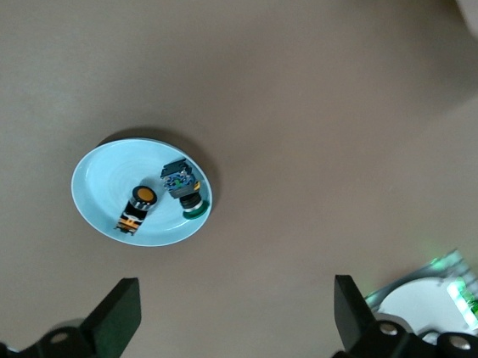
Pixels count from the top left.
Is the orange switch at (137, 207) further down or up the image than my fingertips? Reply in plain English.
The orange switch at (137, 207) is further up in the image.
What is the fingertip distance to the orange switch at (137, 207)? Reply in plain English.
The distance separating the orange switch at (137, 207) from the fingertips is 0.308 m.
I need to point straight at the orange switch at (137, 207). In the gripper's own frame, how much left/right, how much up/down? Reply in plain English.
The sideways and vertical offset from the gripper's axis to the orange switch at (137, 207) is 0.152 m to the left and 0.026 m down.
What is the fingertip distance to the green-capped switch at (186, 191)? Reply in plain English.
The distance separating the green-capped switch at (186, 191) from the fingertips is 0.282 m.
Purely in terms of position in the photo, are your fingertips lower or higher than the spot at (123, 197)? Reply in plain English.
In the photo, the fingertips appear lower than the spot at (123, 197).
